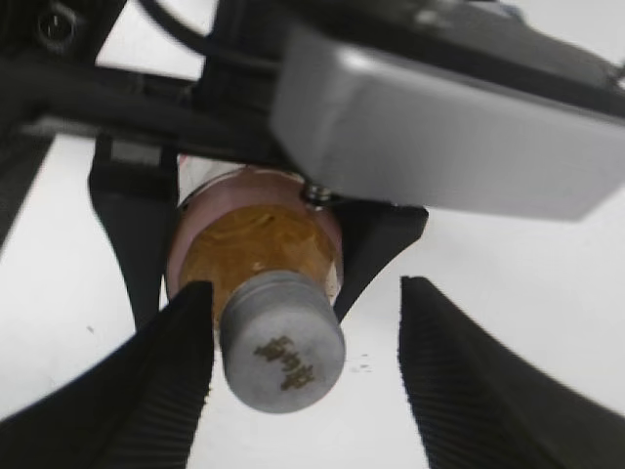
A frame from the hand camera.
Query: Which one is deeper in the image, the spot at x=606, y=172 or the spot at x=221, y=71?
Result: the spot at x=221, y=71
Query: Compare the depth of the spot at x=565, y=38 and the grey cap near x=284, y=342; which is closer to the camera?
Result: the grey cap near x=284, y=342
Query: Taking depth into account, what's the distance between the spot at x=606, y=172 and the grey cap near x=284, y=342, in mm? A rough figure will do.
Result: 72 mm
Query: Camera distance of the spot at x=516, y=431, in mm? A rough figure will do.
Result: 62 mm
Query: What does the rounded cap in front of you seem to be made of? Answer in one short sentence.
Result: It seems to be made of plastic.
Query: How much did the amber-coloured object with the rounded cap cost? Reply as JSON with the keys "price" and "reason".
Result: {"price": null, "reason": "I can't tell the price from this photo."}
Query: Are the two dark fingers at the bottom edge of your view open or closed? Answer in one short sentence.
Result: They are open, with a gap between them.
